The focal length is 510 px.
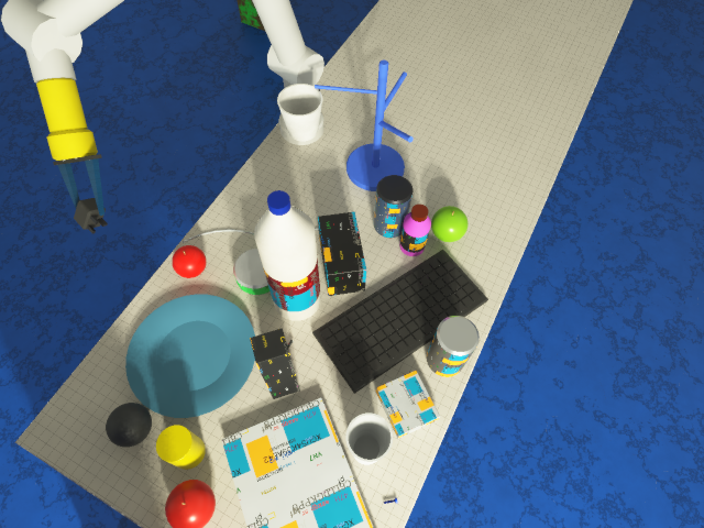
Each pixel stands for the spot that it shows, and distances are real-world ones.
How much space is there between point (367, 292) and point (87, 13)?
622mm

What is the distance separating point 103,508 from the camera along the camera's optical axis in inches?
57.48

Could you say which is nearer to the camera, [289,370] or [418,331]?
[289,370]

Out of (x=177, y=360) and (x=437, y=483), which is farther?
(x=437, y=483)

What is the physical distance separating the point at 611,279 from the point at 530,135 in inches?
36.69

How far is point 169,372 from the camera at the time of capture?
0.876 meters

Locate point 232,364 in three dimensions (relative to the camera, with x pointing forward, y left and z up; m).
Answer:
(0.880, 0.205, -0.173)

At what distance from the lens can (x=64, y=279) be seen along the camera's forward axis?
180.8 centimetres

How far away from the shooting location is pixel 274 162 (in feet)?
3.626

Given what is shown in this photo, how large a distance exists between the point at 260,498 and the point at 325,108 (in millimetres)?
828

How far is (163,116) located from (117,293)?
0.838 m

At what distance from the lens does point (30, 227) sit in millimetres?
1912

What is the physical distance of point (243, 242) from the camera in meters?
1.007

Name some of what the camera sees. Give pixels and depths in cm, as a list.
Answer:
- plate [190,355]: 89.0 cm
- cup [300,105]: 95.3 cm
- box [342,253]: 90.0 cm
- can [452,345]: 78.1 cm

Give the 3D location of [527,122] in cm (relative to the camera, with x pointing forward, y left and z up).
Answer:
(117.1, -40.1, 32.3)

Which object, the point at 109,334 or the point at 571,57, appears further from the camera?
the point at 571,57

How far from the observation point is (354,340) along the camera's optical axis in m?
0.894

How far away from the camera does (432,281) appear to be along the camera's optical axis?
95.3cm
